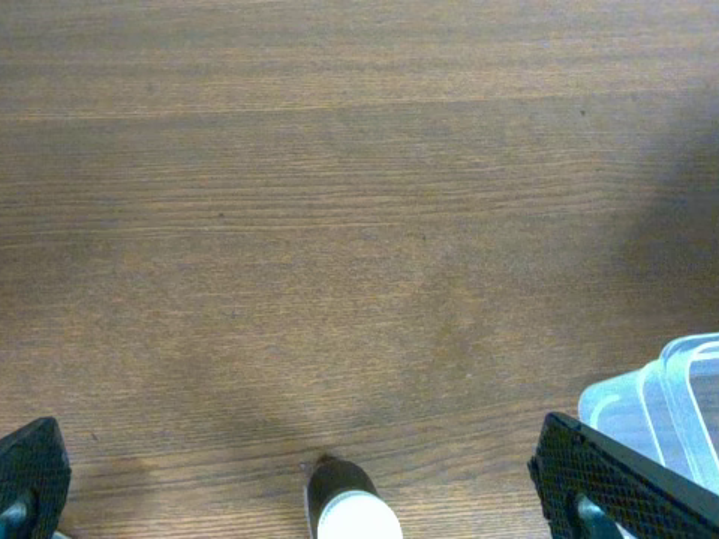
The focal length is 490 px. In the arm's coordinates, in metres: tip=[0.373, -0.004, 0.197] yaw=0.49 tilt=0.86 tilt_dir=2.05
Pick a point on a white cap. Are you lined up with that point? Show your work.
White cap: pixel (346, 506)
Going straight down, the gripper lands at: (299, 465)
Gap right in the picture ≈ 0.017 m
Gap up in the picture ≈ -0.017 m
Picture right, in the arm's axes = (cos(yaw), sin(yaw)) = (cos(0.49), sin(0.49)) = (0.882, 0.471)
Picture up, in the arm's axes = (-sin(yaw), cos(yaw)) = (-0.471, 0.882)
Move = gap right × picture right + gap up × picture up = 0.017 × (0.882, 0.471) + (-0.017) × (-0.471, 0.882) = (0.023, -0.007) m
New position = tip + move = (0.373, -0.004) + (0.023, -0.007) = (0.396, -0.011) m
Distance to move = √(0.023² + (-0.007)²) = 0.024 m
Lined up (within 0.02 m)? 0.024 ≥ 0.02, so no
